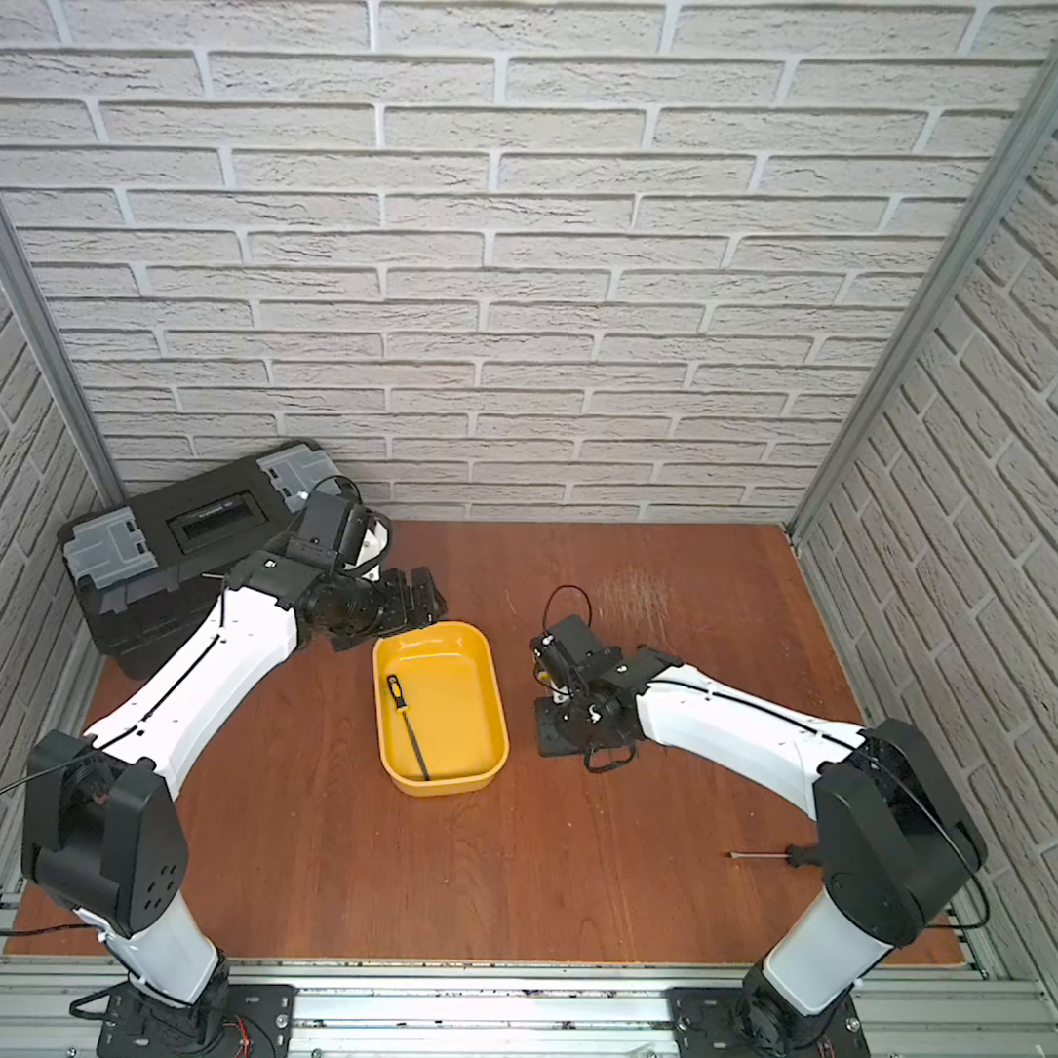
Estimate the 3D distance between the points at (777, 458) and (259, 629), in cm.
96.3
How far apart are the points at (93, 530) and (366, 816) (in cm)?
53.7
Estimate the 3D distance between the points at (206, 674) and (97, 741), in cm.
8.6
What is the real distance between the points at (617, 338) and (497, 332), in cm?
17.2
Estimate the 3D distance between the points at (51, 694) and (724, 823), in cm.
96.1
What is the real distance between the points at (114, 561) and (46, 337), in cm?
32.9
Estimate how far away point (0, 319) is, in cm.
91.3
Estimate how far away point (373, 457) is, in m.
1.17
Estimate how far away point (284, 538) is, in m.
0.99
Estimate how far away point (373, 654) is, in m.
0.98
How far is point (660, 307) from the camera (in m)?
0.97
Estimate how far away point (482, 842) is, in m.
0.89
